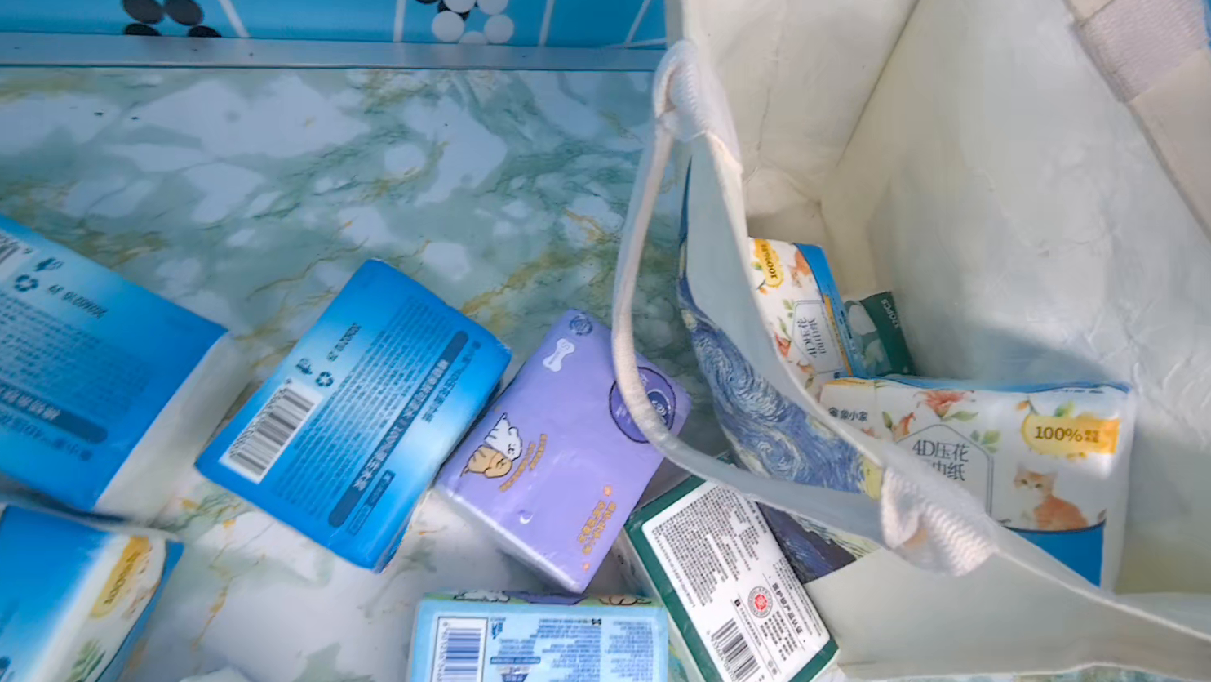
Q: Determine the physical width of the lilac pack at (552, 466).
A: 10 centimetres
Q: I want to know how far the pale-blue pack at (536, 675) is from the camera.
A: 28 centimetres
